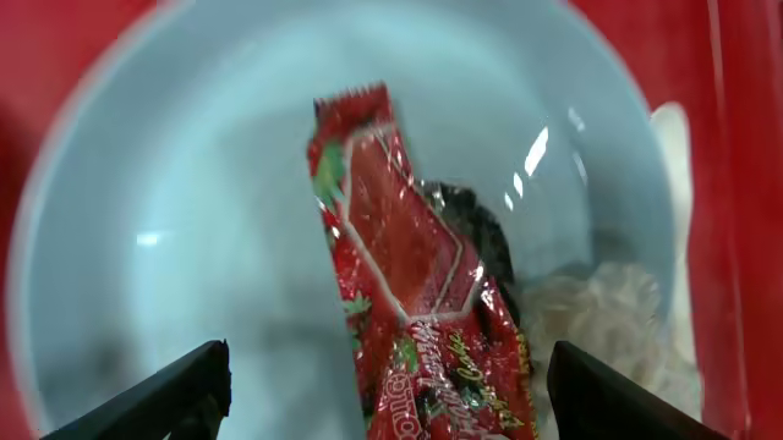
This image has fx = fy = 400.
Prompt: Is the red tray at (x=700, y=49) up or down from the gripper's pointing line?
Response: Up.

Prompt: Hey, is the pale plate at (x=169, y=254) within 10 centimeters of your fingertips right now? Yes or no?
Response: Yes.

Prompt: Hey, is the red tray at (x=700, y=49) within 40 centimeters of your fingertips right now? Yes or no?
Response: Yes.

